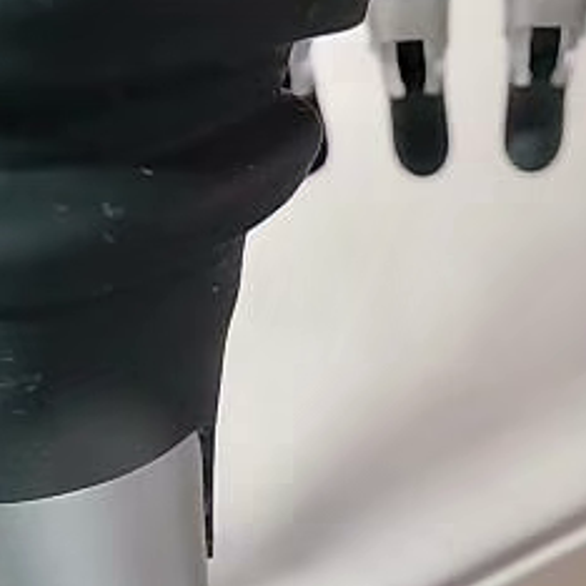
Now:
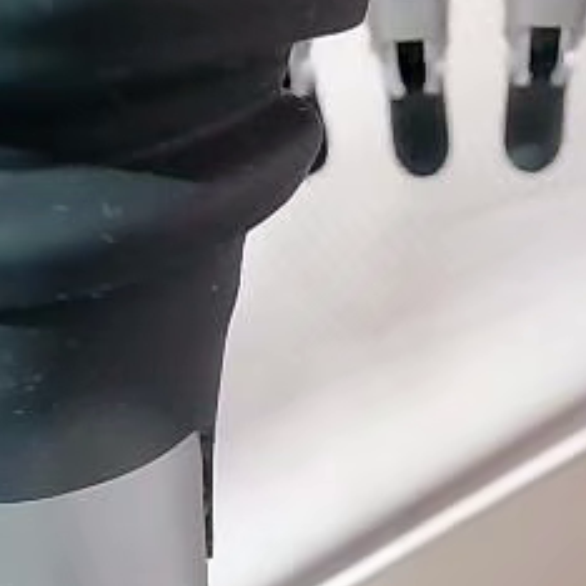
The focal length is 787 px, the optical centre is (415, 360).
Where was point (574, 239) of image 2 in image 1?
out of view
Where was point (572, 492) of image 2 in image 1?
out of view
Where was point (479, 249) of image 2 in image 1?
out of view
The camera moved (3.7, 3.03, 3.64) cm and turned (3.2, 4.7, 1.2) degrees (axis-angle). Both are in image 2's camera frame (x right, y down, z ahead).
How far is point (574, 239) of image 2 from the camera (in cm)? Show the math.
In image 1: out of view, so can't triangulate
Depth ≈ 21.2 cm
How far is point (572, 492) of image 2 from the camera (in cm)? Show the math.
In image 1: out of view, so can't triangulate
Depth ≈ 29.5 cm
